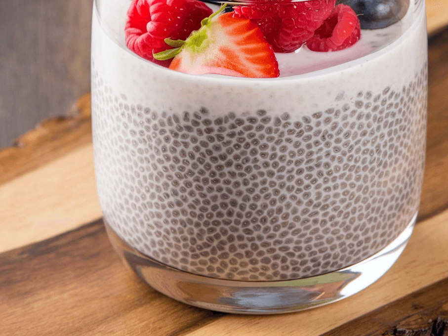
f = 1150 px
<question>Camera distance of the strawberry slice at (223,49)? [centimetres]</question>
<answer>24.4 centimetres</answer>
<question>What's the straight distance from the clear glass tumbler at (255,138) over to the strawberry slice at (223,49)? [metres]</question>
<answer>0.021 metres</answer>
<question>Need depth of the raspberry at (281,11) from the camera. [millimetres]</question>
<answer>240 millimetres</answer>
